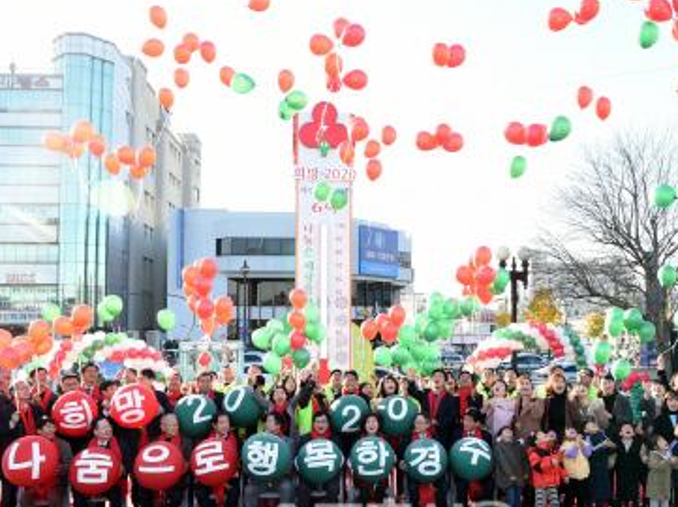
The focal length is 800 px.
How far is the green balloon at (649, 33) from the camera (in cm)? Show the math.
Endpoints: (647, 20), (647, 49)
Actual size: about 35.3 cm
Size in the image = 49 - 20 = 29 px
Distance = focal length * actual size / size in the image = 800 * 35.3 / 29 = 973.8 cm
